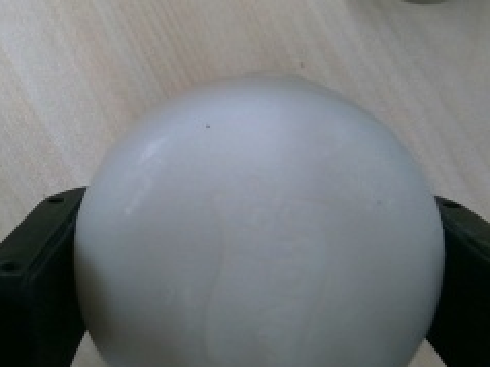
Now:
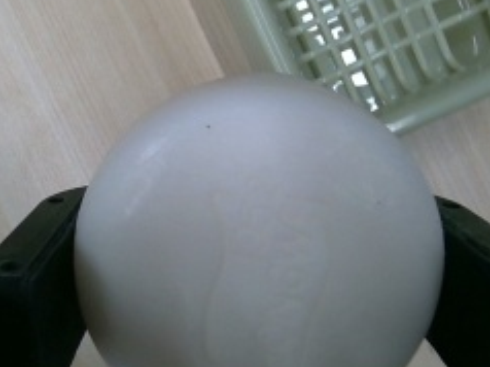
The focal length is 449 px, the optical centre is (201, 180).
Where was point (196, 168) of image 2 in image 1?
moved
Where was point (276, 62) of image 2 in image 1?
out of view
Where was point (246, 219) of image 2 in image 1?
moved
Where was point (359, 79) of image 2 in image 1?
out of view
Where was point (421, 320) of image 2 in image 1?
on the gripper
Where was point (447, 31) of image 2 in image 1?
out of view
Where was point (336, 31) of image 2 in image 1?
out of view
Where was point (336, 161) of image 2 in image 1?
moved
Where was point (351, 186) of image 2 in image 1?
moved
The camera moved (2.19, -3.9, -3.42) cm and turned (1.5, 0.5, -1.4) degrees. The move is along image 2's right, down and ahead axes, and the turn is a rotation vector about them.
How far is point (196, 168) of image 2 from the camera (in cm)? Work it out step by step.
Same point in image 1: it moved, so can't triangulate
Depth by eye: about 6.7 cm
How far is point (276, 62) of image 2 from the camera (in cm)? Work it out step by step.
Same point in image 1: out of view, so can't triangulate
Depth by eye: about 14.1 cm
